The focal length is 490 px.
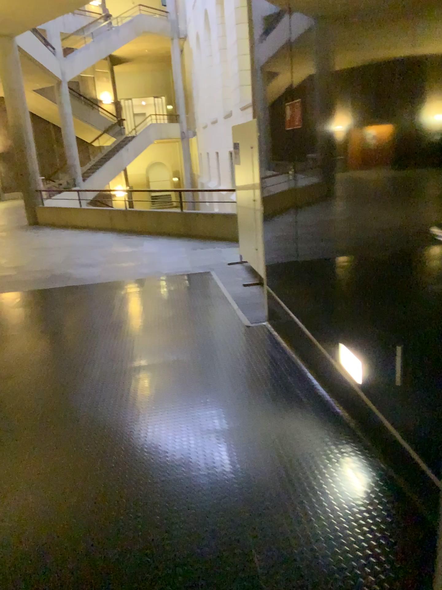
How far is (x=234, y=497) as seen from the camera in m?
1.95

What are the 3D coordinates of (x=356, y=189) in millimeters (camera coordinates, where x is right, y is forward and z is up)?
(587, 2094, 427)

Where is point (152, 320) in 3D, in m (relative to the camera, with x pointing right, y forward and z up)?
(-0.62, 4.45, -0.29)

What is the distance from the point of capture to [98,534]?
1804 millimetres

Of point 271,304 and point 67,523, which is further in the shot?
point 271,304

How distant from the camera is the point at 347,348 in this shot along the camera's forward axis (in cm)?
240

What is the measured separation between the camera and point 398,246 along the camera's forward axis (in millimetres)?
1749

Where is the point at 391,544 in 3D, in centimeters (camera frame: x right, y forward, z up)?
(58, 165, -86)

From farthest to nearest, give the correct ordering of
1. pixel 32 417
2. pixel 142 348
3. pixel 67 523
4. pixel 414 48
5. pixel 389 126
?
pixel 142 348
pixel 32 417
pixel 67 523
pixel 389 126
pixel 414 48

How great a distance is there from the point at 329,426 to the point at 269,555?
930 mm

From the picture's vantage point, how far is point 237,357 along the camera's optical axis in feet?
11.6

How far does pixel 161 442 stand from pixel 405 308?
135 centimetres

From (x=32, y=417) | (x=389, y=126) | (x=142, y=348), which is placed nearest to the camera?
(x=389, y=126)

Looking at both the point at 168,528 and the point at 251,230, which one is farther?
the point at 251,230

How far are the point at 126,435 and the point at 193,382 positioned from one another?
706 mm

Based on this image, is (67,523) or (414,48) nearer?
(414,48)

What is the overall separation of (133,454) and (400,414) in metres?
1.24

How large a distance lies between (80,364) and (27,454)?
3.63 feet

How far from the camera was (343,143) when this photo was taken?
7.19 feet

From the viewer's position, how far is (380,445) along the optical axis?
211cm

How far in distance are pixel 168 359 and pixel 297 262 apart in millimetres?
1174

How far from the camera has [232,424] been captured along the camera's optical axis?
2.55 metres

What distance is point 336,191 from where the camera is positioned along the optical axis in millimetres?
2365
